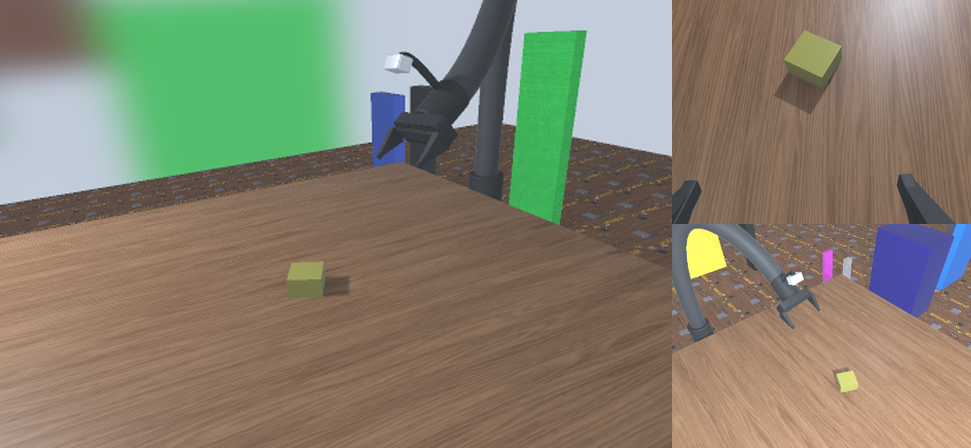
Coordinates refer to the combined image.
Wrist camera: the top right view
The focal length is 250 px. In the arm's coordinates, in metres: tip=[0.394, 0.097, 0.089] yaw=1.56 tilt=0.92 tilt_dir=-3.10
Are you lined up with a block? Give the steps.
Block: at (813, 59)
Spot straight below the gripper: (820, 198)
Offset right in the image ≈ -0.002 m
Offset up in the image ≈ 0.176 m
Image right, in the arm's axes = (cos(yaw), sin(yaw)) = (cos(1.56), sin(1.56)) = (0.011, 1.000)
Image up, in the arm's axes = (-sin(yaw), cos(yaw)) = (-1.000, 0.011)
Move = offset right × image right + offset up × image up = -0.002 × (0.011, 1.000) + 0.176 × (-1.000, 0.011) = (-0.176, 0.000) m
Target = tip + move = (0.394, 0.097) + (-0.176, 0.000) = (0.218, 0.097) m
Length of the move = √((-0.176)² + 0.000²) = 0.176 m
Lined up (within 0.02 m)? 0.176 ≥ 0.02, so no
